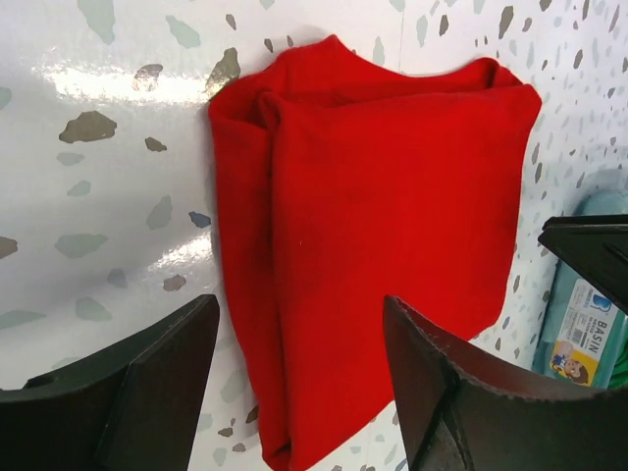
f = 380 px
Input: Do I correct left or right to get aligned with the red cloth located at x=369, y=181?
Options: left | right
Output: right
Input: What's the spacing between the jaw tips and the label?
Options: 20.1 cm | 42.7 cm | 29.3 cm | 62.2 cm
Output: 42.7 cm
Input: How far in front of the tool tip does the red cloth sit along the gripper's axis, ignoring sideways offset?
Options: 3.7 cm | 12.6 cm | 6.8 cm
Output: 6.8 cm
